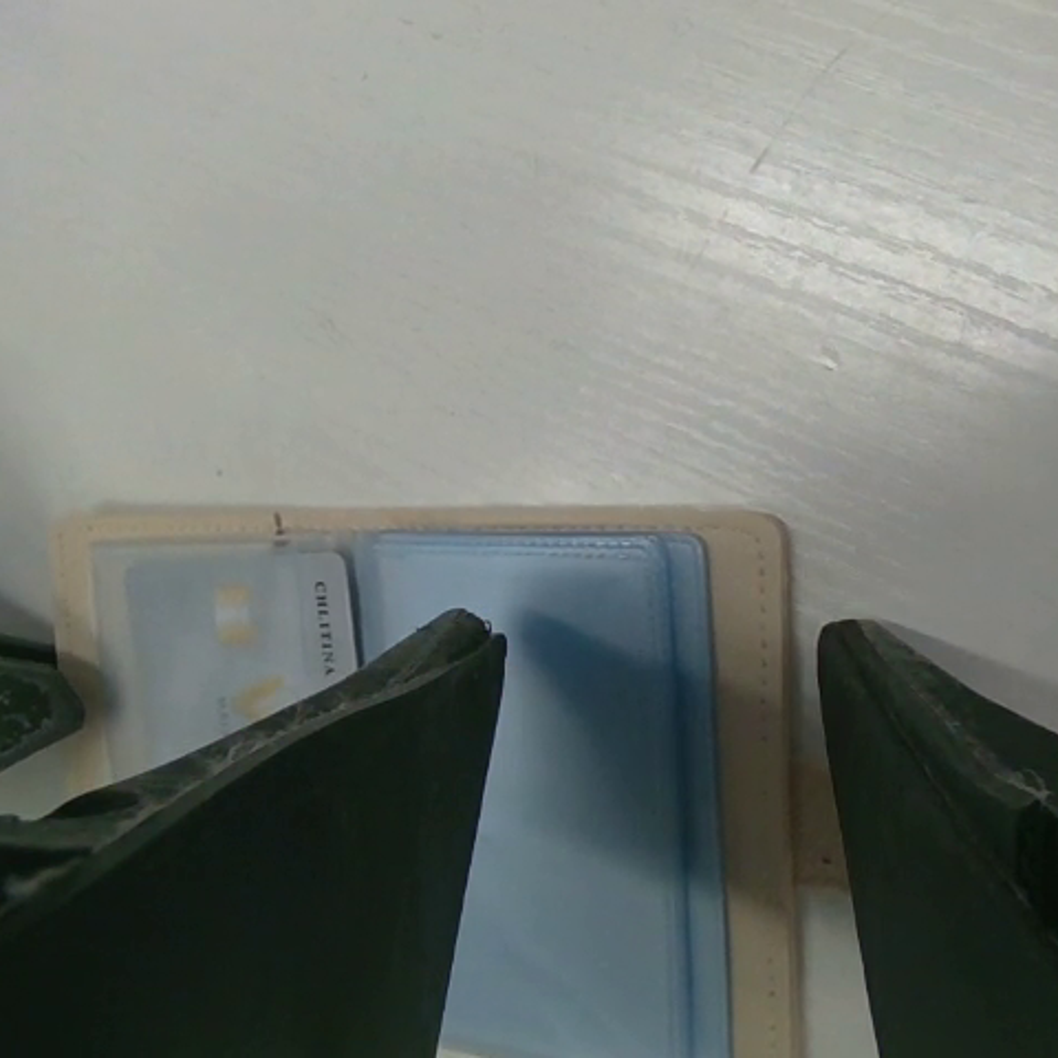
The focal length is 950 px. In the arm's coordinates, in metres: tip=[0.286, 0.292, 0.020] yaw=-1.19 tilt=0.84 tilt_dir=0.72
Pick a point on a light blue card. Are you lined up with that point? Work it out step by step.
Light blue card: pixel (223, 638)
Where the gripper would land if lowered straight down: (687, 625)
Gap right in the image ≈ -0.103 m
Gap up in the image ≈ -0.010 m
Image right, in the arm's axes = (cos(yaw), sin(yaw)) = (cos(-1.19), sin(-1.19)) = (0.372, -0.928)
Image up, in the arm's axes = (-sin(yaw), cos(yaw)) = (0.928, 0.372)
Move = gap right · image right + gap up · image up = -0.103 · (0.372, -0.928) + (-0.010) · (0.928, 0.372) = (-0.048, 0.092) m
New position = tip + move = (0.286, 0.292) + (-0.048, 0.092) = (0.238, 0.384) m
Length of the move = √((-0.048)² + 0.092²) = 0.104 m
Lined up (within 0.02 m)? 0.104 ≥ 0.02, so no
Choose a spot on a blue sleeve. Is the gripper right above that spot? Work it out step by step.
Blue sleeve: pixel (594, 728)
Where the gripper would land if lowered straight down: (687, 625)
Gap right in the image ≈ -0.018 m
Gap up in the image ≈ -0.021 m
Image right, in the arm's axes = (cos(yaw), sin(yaw)) = (cos(-1.19), sin(-1.19)) = (0.372, -0.928)
Image up, in the arm's axes = (-sin(yaw), cos(yaw)) = (0.928, 0.372)
Move = gap right · image right + gap up · image up = -0.018 · (0.372, -0.928) + (-0.021) · (0.928, 0.372) = (-0.026, 0.009) m
New position = tip + move = (0.286, 0.292) + (-0.026, 0.009) = (0.260, 0.301) m
Length of the move = √((-0.026)² + 0.009²) = 0.028 m
Lined up (within 0.02 m)? 0.028 ≥ 0.02, so no
